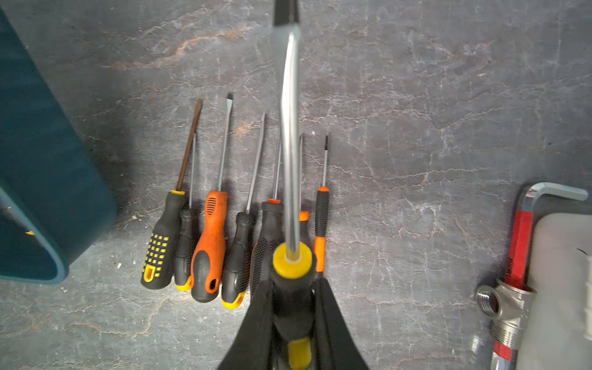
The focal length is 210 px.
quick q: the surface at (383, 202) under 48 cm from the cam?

yes

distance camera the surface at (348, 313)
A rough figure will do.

21 cm

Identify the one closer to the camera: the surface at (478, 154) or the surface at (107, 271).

the surface at (478, 154)

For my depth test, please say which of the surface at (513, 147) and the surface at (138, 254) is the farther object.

the surface at (138, 254)

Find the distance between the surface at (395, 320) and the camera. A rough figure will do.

21 cm

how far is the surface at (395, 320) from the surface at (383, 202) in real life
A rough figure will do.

11 cm

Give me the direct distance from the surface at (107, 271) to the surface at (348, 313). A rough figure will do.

27 cm

